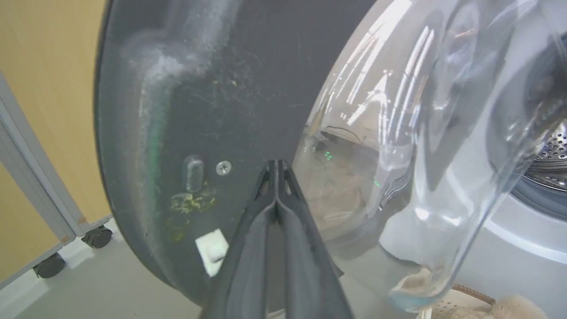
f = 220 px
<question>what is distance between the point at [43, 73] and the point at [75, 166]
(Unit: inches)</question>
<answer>10.9 in.</answer>
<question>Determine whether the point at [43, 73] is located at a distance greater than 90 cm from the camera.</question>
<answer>No.</answer>
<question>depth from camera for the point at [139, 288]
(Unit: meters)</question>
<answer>0.653 m.</answer>
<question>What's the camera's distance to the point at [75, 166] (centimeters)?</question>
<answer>62.5 cm.</answer>
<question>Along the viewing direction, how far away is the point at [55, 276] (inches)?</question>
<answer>26.9 in.</answer>
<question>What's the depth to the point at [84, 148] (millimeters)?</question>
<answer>622 mm.</answer>
